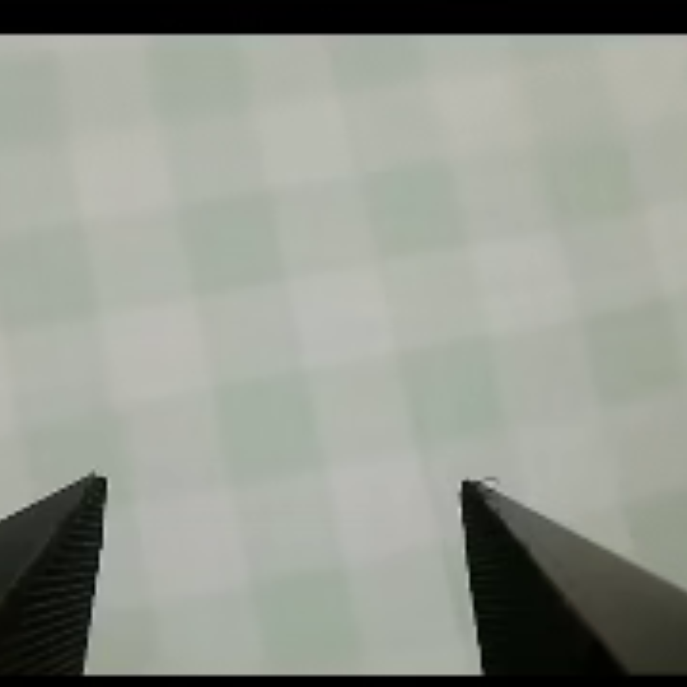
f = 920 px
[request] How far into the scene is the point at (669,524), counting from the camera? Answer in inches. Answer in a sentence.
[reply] The point at (669,524) sits 14.7 inches from the camera.
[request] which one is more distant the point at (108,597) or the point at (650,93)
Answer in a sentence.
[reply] Measured from the camera, the farther of the point at (108,597) and the point at (650,93) is the point at (650,93).
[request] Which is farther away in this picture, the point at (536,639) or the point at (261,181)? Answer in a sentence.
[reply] Seen from the camera, of the point at (536,639) and the point at (261,181) the further one is the point at (261,181).
